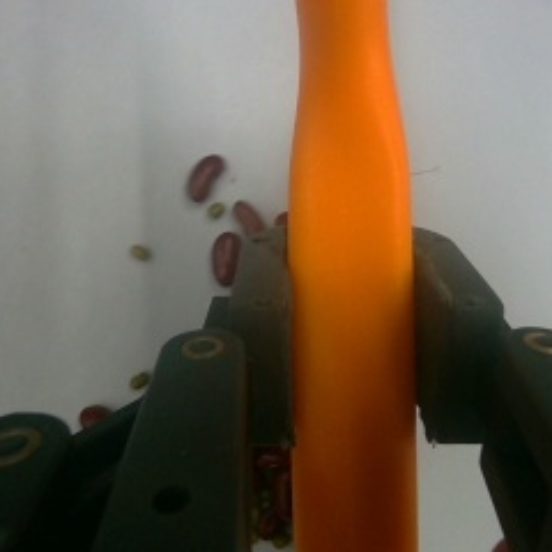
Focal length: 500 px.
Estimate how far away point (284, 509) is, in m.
0.141
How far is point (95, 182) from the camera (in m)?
0.143
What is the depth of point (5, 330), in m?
0.129
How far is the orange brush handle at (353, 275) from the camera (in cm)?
8.2
